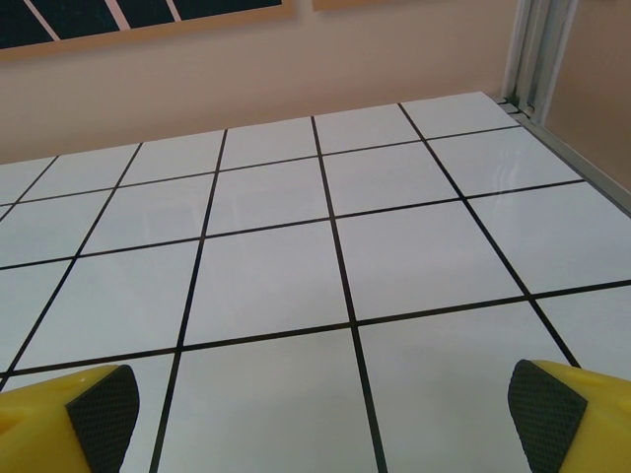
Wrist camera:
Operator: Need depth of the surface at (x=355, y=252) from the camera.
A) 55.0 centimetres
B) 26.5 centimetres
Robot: B
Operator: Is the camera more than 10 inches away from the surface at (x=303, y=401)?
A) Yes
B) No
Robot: B
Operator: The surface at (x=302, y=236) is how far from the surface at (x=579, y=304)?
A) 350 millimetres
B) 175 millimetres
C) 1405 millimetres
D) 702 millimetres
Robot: B
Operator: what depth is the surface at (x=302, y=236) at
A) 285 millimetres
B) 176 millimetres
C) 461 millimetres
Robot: A
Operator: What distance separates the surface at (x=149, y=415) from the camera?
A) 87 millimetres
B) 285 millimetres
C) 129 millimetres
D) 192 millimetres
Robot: D
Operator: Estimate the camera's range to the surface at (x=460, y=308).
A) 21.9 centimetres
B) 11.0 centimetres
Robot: A
